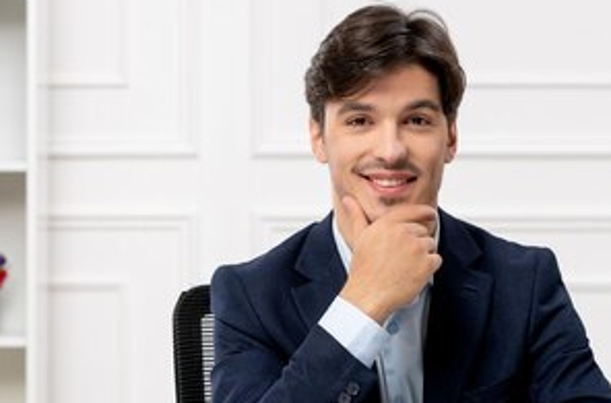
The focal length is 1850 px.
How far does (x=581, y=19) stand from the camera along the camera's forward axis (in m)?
4.25

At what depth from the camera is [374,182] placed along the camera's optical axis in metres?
2.19

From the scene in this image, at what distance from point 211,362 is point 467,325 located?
0.33m

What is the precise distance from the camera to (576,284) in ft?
13.9

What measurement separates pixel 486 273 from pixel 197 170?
6.75ft

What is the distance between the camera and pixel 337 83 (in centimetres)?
219

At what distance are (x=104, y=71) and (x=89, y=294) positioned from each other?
51cm

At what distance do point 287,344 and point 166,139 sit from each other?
2104mm

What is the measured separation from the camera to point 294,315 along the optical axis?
7.23 ft

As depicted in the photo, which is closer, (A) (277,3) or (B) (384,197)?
(B) (384,197)

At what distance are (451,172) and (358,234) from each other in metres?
2.07

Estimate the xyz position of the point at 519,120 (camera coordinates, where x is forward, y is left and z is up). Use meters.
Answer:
(4.25, -0.49, 0.18)

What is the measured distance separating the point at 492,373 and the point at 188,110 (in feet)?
7.06

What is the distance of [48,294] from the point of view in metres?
4.25

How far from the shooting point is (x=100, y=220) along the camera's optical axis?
13.9 ft

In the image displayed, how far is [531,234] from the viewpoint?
13.9 ft

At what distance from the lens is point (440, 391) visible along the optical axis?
215 cm

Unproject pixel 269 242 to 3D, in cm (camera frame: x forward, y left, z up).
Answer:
(425, 8, -9)

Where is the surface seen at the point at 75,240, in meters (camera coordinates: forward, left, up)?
(4.25, 0.53, -0.09)

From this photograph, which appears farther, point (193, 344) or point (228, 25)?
point (228, 25)
